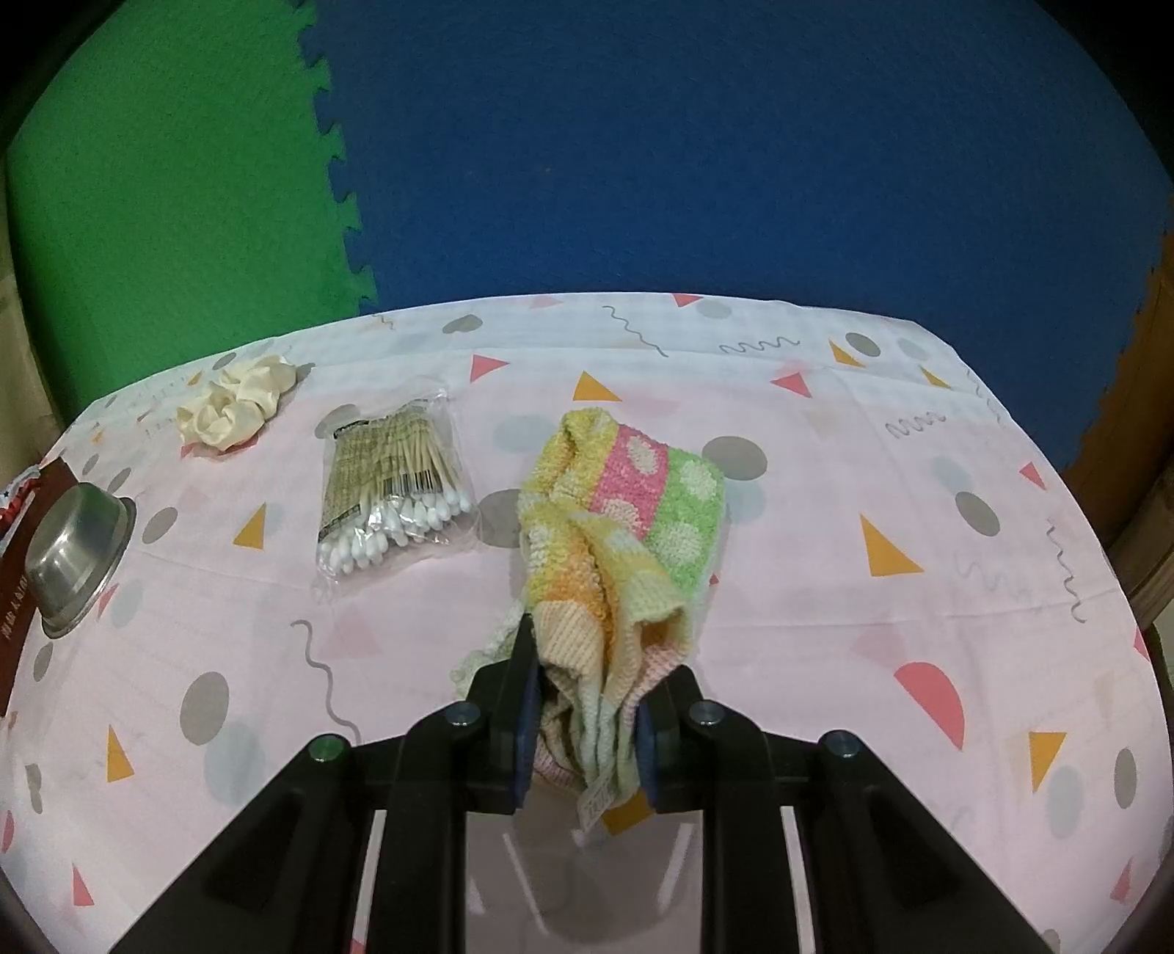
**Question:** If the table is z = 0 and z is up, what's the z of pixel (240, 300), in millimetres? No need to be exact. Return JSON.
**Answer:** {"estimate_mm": 50}

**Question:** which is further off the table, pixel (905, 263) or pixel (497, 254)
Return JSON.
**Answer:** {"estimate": "pixel (905, 263)"}

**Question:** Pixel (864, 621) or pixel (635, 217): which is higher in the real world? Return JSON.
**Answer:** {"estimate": "pixel (635, 217)"}

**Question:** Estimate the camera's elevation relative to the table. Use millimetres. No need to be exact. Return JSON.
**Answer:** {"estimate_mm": 131}

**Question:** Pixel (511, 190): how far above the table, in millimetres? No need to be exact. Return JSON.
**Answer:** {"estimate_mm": 94}

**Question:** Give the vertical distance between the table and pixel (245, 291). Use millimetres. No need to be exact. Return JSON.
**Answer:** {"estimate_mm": 58}

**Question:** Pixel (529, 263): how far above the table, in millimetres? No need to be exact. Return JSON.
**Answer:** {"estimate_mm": 28}

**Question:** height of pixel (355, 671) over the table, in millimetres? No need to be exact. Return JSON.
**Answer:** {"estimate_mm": 0}

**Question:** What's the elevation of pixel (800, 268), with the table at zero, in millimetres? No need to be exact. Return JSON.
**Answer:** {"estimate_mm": 35}

